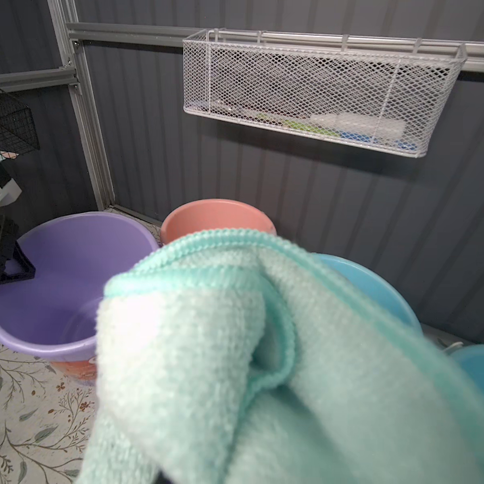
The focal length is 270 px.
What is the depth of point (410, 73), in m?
0.368
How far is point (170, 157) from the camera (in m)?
0.770
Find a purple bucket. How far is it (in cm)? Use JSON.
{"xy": [84, 247], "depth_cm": 42.1}
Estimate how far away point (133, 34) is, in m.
0.622
